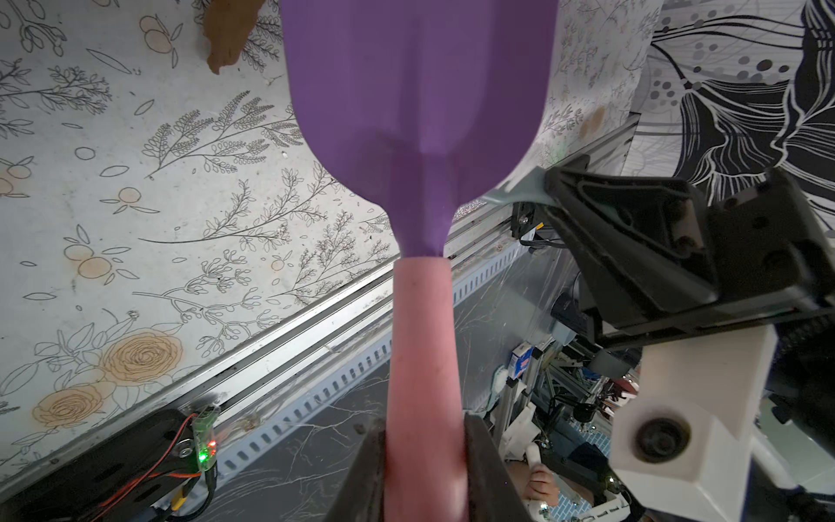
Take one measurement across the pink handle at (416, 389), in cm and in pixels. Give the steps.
Actual span ≈ 1.9 cm
Edge pixels: (389, 389), (459, 389)
Span in the image = 459 - 389 = 70 px
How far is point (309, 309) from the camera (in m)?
0.265
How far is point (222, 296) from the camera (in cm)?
20.9
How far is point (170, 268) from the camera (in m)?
0.182
